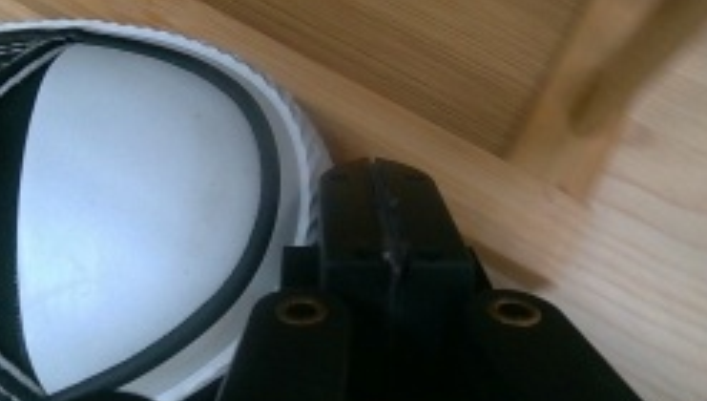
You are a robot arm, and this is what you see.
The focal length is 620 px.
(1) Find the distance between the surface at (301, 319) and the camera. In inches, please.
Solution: Relative to the camera, the surface at (301, 319) sits at a depth of 2.9 inches.
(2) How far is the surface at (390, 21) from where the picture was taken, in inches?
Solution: Relative to the camera, the surface at (390, 21) sits at a depth of 6.2 inches.
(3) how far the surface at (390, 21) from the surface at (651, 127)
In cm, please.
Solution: The segment joining the surface at (390, 21) and the surface at (651, 127) has a length of 6.9 centimeters.
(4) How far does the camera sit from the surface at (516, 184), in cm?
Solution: The z-distance from the camera to the surface at (516, 184) is 13.9 centimeters.
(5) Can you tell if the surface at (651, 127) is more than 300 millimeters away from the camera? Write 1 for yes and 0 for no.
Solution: 0
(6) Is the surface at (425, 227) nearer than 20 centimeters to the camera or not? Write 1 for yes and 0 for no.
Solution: 1
